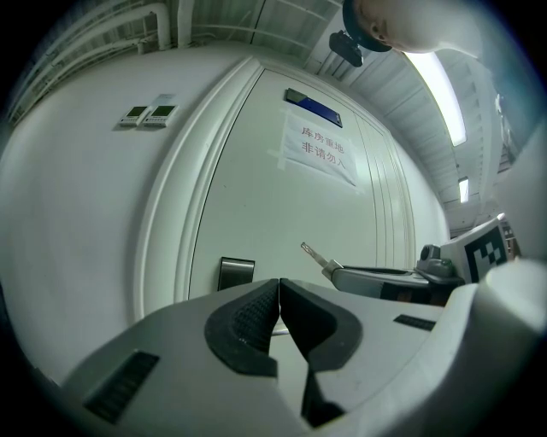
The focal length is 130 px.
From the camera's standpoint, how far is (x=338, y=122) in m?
0.482

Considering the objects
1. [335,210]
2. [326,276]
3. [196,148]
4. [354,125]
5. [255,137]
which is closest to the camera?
[326,276]

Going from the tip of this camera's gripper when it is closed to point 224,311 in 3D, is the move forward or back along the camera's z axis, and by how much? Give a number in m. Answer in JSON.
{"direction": "back", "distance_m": 0.054}

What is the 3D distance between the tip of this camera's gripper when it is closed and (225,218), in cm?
19.9

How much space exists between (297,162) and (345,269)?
0.310m

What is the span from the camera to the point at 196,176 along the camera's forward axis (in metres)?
0.248

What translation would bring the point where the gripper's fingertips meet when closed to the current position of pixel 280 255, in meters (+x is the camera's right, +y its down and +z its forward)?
(0.002, 0.035, 0.175)

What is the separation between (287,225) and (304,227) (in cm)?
4.7

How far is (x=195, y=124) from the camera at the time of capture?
250 mm

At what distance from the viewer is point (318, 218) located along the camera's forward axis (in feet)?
1.105

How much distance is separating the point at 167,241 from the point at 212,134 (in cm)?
27.2

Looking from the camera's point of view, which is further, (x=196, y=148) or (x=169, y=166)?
(x=196, y=148)

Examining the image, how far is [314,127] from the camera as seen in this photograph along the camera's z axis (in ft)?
1.368

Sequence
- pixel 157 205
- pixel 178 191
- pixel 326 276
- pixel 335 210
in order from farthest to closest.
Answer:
pixel 335 210 → pixel 178 191 → pixel 157 205 → pixel 326 276

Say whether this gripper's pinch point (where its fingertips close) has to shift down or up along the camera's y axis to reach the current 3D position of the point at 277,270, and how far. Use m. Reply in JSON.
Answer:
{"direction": "down", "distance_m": 0.066}

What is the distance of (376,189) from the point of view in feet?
1.546

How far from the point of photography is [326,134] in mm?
429

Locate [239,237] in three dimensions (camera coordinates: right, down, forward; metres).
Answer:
(-0.077, 0.044, 0.264)

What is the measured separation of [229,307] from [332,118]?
70.7 centimetres

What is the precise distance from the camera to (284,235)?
297 mm

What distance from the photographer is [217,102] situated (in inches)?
11.29

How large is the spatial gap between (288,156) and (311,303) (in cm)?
35.9

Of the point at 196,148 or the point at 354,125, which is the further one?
the point at 354,125

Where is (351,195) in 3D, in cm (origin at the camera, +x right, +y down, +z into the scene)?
(25.7, -7.2, 40.2)

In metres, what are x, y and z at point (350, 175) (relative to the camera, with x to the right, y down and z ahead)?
(0.273, -0.153, 0.424)

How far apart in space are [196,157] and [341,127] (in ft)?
1.963

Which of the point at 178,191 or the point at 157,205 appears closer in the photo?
the point at 157,205
